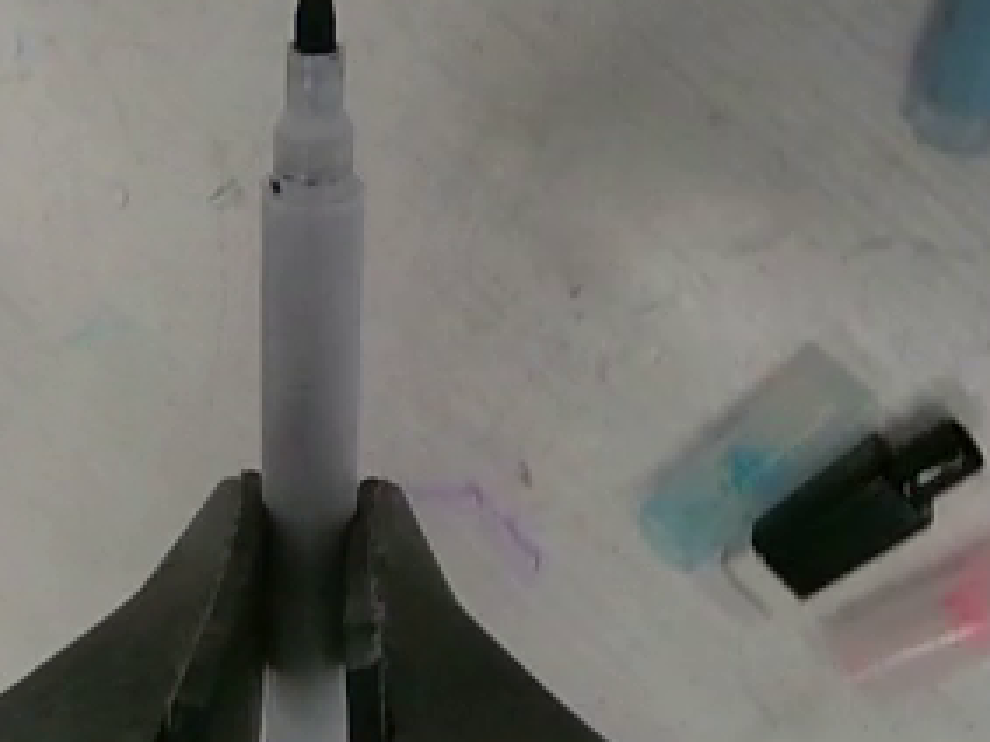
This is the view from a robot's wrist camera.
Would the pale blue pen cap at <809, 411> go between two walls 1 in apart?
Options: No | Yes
Yes
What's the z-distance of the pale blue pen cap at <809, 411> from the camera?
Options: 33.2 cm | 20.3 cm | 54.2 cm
20.3 cm
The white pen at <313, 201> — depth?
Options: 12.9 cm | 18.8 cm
12.9 cm
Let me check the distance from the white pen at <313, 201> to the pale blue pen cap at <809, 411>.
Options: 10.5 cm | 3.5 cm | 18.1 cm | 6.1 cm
10.5 cm
